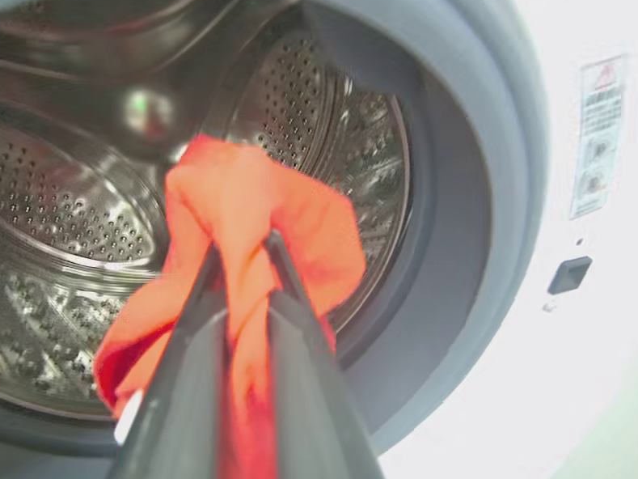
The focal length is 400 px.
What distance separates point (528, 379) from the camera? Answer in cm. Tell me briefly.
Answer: The photo places point (528, 379) at a depth of 28.2 centimeters.
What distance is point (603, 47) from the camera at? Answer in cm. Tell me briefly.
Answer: Point (603, 47) sits 15.7 centimeters from the camera.
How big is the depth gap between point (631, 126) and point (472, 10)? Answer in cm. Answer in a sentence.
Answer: The depth gap between point (472, 10) and the farther point (631, 126) is 5.8 centimeters.
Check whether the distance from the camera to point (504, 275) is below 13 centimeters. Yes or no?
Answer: No
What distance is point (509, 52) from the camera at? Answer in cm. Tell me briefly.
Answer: The photo places point (509, 52) at a depth of 14.2 centimeters.
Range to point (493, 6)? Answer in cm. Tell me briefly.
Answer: From the lens, point (493, 6) is about 13.1 centimeters away.
